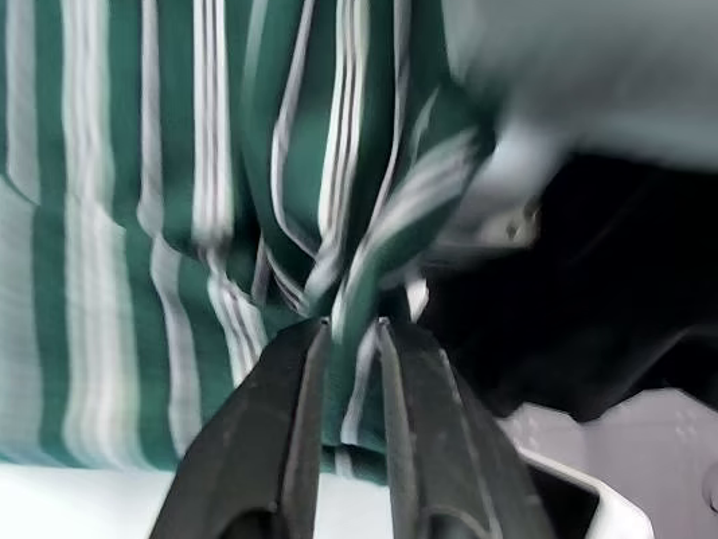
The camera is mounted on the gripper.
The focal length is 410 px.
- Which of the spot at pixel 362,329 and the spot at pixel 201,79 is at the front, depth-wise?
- The spot at pixel 362,329.
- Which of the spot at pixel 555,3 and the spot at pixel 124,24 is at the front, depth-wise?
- The spot at pixel 555,3.
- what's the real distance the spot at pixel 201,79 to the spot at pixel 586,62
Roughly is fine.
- Approx. 0.11 m.
